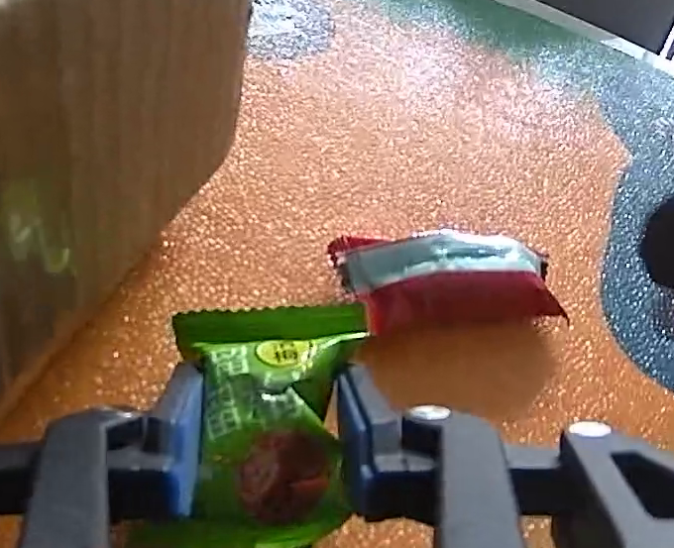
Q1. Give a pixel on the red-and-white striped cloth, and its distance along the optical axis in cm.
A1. red-and-white striped cloth not found

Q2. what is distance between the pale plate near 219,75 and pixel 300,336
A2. not in this picture

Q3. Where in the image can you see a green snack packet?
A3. 272,398

